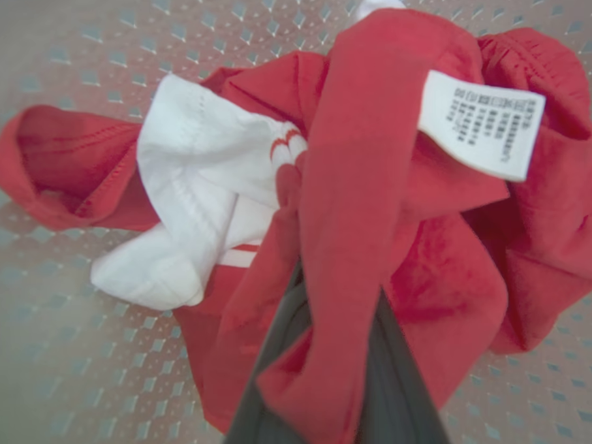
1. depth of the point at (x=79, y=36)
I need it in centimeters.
11 cm
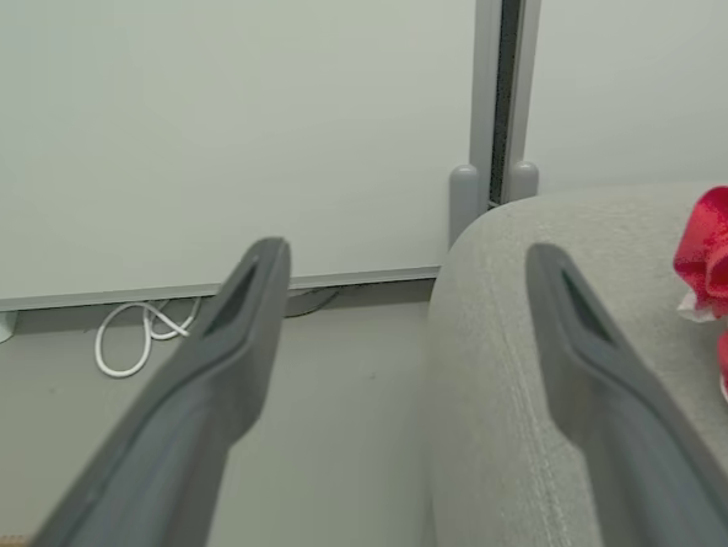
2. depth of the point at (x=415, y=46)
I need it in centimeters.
68 cm
